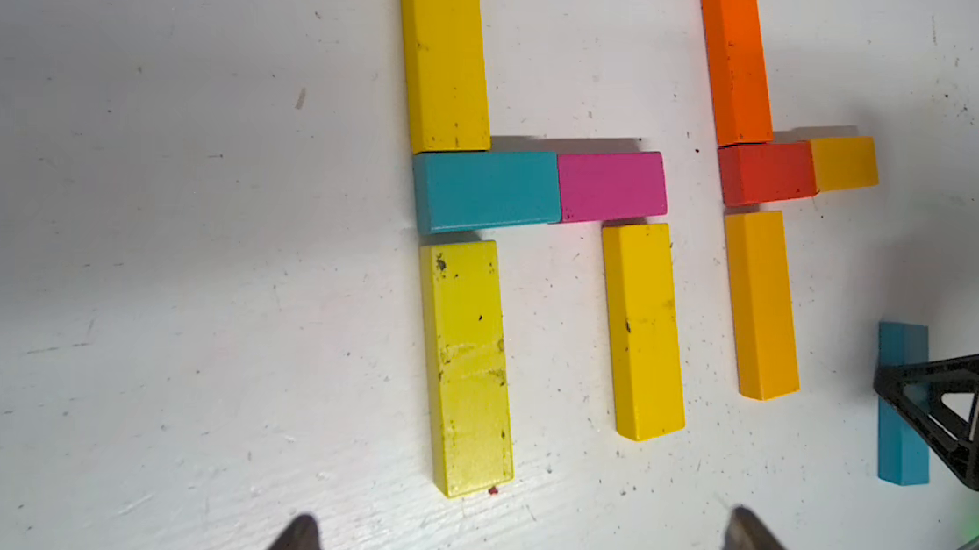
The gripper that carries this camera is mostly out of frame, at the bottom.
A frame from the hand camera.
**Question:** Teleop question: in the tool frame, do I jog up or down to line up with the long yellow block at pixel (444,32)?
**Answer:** up

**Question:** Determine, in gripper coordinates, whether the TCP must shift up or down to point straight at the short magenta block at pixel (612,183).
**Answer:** down

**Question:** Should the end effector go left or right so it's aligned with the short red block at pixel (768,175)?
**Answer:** right

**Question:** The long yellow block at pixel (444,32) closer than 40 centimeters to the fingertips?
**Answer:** Yes

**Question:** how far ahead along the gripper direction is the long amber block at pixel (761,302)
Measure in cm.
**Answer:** 18.8

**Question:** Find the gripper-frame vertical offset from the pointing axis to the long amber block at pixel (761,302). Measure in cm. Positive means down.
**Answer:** 9.2

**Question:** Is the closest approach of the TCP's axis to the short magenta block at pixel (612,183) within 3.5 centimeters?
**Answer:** No

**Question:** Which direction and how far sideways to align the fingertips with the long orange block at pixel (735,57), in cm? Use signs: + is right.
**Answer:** 11.5

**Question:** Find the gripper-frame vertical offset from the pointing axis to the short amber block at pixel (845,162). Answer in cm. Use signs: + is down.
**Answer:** 4.9

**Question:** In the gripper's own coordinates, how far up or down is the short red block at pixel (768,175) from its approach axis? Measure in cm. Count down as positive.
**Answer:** 4.1

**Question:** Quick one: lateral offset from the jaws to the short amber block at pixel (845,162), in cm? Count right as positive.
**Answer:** 19.4

